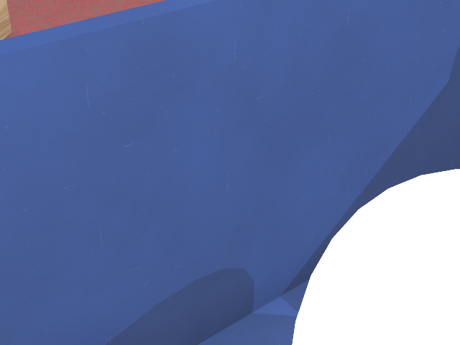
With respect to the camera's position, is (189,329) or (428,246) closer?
(428,246)

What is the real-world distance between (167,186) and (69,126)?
6.7 centimetres

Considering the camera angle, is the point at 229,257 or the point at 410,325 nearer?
the point at 410,325

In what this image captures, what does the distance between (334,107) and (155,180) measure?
0.118 m

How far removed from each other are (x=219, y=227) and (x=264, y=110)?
0.228 feet

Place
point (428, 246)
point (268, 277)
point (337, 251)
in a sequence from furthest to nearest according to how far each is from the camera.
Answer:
point (268, 277) > point (428, 246) > point (337, 251)

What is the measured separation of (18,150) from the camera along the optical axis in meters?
0.248

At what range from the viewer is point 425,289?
1.081 feet

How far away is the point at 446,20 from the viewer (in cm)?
39.4

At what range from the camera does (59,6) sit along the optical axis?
93.87 inches

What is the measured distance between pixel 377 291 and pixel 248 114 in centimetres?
10.6

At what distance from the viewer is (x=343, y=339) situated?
0.293 m

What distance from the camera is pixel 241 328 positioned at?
1.346 ft

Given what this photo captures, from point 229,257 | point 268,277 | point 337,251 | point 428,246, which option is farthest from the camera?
point 268,277

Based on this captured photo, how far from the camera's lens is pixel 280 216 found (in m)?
0.386

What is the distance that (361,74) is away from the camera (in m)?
0.366

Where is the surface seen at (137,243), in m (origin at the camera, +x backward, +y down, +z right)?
(-0.317, 0.034, -0.045)

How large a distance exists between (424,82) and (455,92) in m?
0.045

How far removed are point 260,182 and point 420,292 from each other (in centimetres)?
10.0

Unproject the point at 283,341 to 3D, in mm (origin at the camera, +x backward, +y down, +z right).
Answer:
(-404, 104, 33)

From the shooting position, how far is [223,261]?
37.1cm

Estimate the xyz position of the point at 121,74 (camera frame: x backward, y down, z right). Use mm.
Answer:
(-261, -39, -43)

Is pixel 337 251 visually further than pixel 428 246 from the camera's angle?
No
